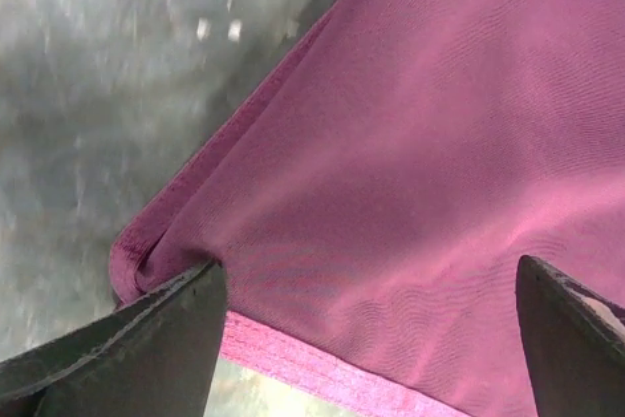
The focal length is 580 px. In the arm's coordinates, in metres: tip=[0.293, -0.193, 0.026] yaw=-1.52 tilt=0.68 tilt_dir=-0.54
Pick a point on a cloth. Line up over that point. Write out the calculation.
Cloth: at (577, 92)
Going straight down, the gripper lands at: (343, 250)
Gap right in the image ≈ 0.082 m
Gap up in the image ≈ 0.039 m
Image right, in the arm's axes = (cos(yaw), sin(yaw)) = (cos(-1.52), sin(-1.52)) = (0.051, -0.999)
Image up, in the arm's axes = (-sin(yaw), cos(yaw)) = (0.999, 0.051)
Move = gap right * image right + gap up * image up = 0.082 * (0.051, -0.999) + 0.039 * (0.999, 0.051) = (0.043, -0.080) m
Target = tip + move = (0.293, -0.193) + (0.043, -0.080) = (0.336, -0.273) m
Length of the move = sqrt(0.043^2 + (-0.080)^2) = 0.091 m
Lined up to begin with (within 0.02 m)? 0.091 >= 0.02, so no
